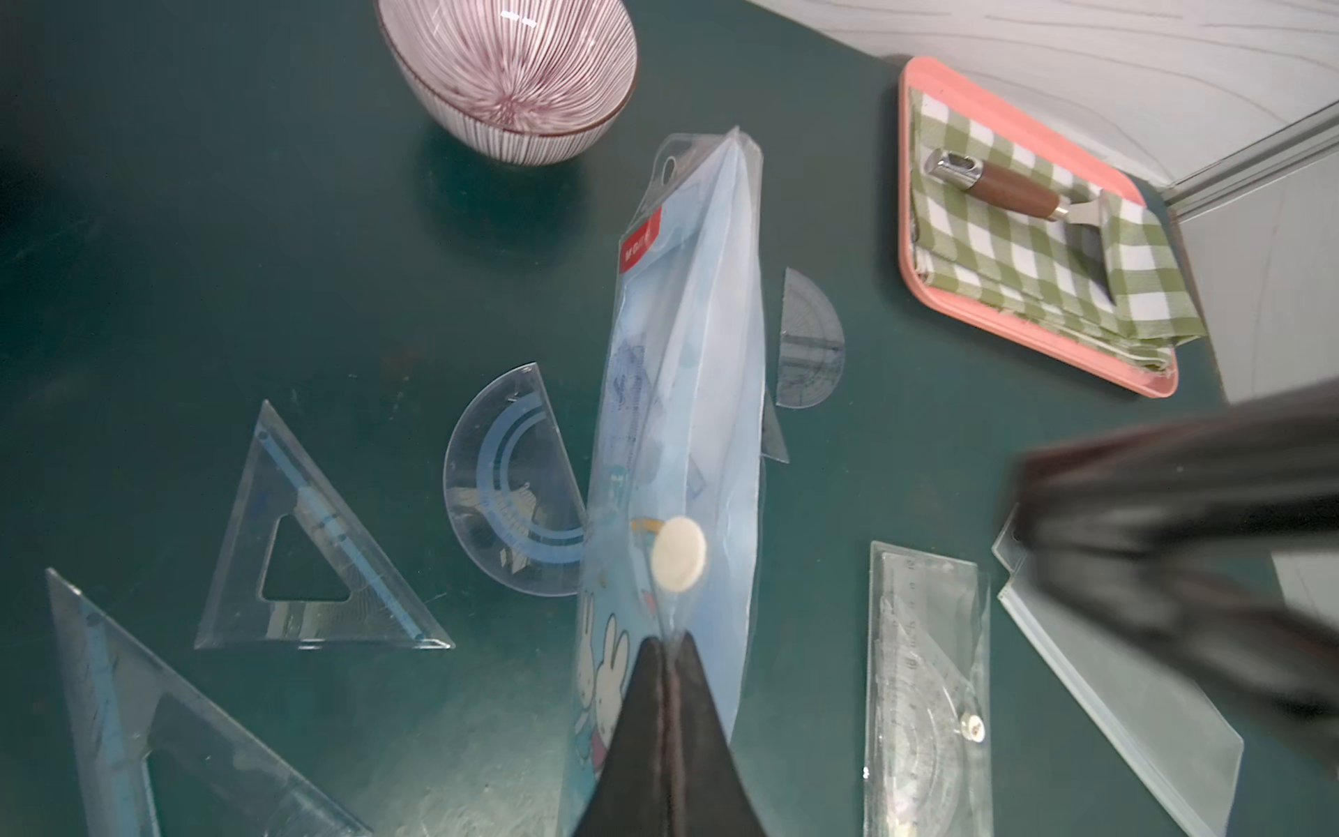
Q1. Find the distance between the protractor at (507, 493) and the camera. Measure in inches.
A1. Around 8.5 in.

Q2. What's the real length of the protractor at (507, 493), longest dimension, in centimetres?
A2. 9.3 cm end to end.

